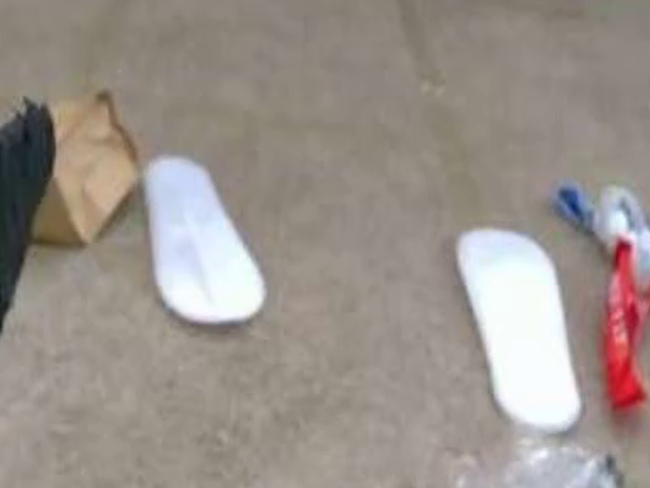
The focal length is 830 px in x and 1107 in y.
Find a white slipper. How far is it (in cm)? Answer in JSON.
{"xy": [208, 282], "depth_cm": 84.2}
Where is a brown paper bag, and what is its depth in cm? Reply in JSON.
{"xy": [97, 156], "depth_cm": 91.8}
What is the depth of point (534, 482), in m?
0.637
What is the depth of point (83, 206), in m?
0.876
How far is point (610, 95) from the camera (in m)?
1.428
